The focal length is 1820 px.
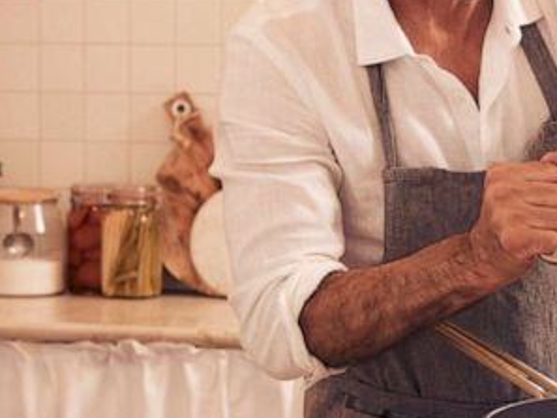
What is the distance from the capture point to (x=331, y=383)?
2242 millimetres

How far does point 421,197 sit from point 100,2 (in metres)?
2.29

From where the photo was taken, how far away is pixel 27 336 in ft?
11.9

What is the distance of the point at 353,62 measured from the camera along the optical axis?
2.16m

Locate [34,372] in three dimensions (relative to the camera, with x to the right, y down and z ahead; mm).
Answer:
(-469, 318, 3628)

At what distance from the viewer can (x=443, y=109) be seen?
7.09ft

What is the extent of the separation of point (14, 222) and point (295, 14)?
1.99 metres

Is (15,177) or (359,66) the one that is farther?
(15,177)

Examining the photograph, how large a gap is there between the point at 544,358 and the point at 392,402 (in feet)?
0.63

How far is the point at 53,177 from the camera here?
4321mm

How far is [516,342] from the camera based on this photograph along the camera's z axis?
2146mm

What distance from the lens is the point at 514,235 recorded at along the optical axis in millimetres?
1737

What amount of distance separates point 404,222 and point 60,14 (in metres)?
2.33

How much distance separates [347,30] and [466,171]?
0.22m

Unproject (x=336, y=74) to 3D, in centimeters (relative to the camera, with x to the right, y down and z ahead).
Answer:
(7, -16, 216)

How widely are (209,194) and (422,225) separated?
80.1 inches

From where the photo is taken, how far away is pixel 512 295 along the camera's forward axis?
2.14 m

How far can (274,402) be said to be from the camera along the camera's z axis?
138 inches

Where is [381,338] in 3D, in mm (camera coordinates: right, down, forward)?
(109, 138, 1937)
